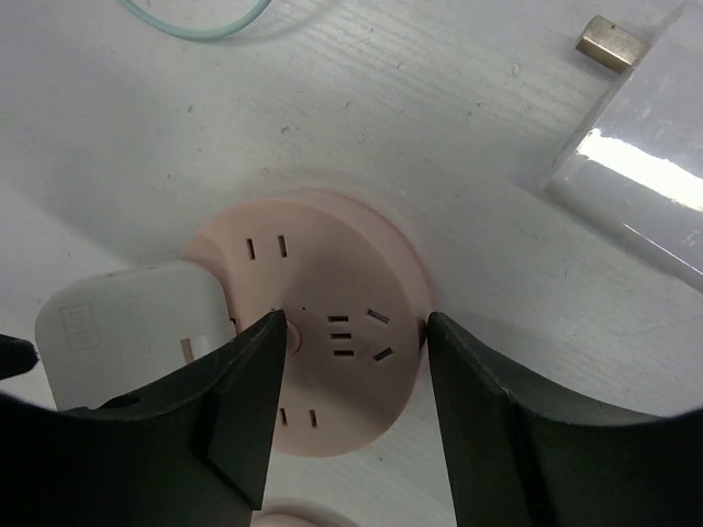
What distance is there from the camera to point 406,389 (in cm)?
14.6

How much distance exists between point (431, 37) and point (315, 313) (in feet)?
0.331

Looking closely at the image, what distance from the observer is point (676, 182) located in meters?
0.109

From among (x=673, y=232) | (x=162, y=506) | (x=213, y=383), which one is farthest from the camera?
(x=673, y=232)

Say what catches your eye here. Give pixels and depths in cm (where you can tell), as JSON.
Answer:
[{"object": "thin green cable", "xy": [200, 34]}, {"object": "white plug", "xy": [121, 324], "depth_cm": 13.6}, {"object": "round pink socket", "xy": [341, 275], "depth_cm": 14.2}]

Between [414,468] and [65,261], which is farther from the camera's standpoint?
[65,261]

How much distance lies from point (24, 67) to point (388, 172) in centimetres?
18.1

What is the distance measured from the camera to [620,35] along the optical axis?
113 mm

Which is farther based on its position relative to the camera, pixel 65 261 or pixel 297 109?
pixel 65 261

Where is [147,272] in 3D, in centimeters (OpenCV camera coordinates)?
(-6.9, 0.1, 14.0)

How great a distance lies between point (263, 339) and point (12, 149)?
0.640 feet

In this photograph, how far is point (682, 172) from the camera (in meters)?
0.108

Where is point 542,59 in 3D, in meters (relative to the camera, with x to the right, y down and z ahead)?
(0.058, -0.067, 0.136)

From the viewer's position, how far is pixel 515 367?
9.5 centimetres

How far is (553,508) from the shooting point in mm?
61

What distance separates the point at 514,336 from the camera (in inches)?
6.31

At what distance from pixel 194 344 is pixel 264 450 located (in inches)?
1.92

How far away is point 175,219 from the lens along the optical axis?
0.194 m
